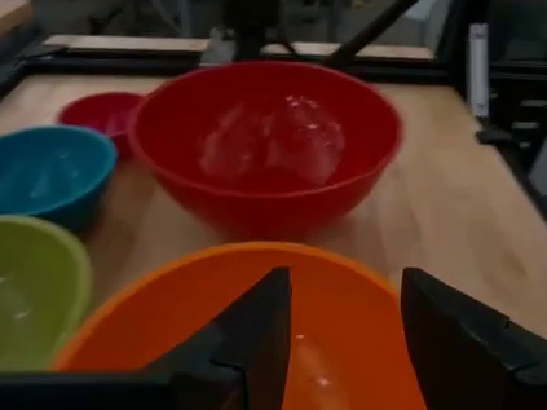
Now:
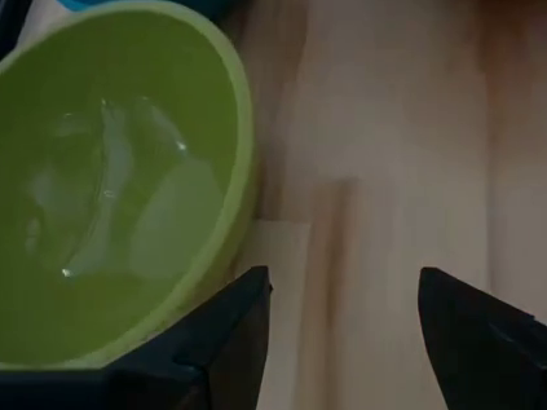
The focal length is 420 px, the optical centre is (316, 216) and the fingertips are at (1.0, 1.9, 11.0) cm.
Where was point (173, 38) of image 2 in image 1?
[39, 242]
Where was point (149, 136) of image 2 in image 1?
out of view
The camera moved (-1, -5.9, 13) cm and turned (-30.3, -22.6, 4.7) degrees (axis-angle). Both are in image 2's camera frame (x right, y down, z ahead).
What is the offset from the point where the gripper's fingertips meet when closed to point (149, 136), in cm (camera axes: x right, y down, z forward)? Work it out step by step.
In image 1: out of view, so can't triangulate
Depth by eye ≈ 25.3 cm
Right of the camera = (x - centre x) · depth / focal length = (149 - 316) · 25.3 / 420 = -10.1 cm
Down from the camera = (y - centre y) · depth / focal length = (136 - 216) · 25.3 / 420 = -4.8 cm
Offset = (right, down, depth) - fingertips = (-10.1, -4.8, 25.3) - (1.0, 1.9, 11.0) = (-11.1, -6.7, 14.3) cm
Would closing now pinch that exact spot? no
